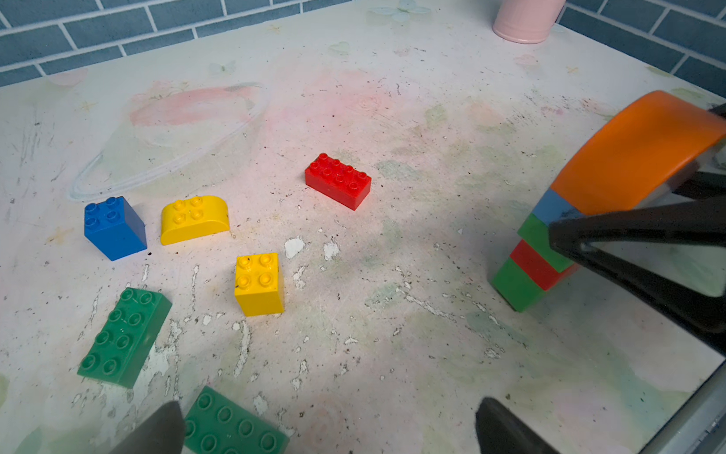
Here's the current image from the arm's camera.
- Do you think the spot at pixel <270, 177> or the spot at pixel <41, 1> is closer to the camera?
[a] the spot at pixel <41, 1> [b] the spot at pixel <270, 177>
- [b] the spot at pixel <270, 177>
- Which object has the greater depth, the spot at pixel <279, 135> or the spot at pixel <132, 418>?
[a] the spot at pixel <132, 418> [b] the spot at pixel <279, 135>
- [b] the spot at pixel <279, 135>
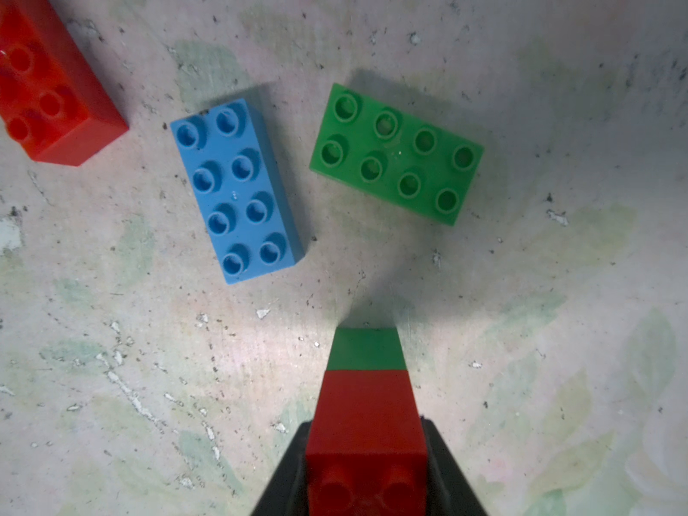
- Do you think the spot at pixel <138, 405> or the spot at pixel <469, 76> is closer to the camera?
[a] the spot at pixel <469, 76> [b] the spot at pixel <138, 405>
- [a] the spot at pixel <469, 76>
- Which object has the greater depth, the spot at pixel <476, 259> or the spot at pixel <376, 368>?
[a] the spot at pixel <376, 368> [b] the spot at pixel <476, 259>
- [b] the spot at pixel <476, 259>
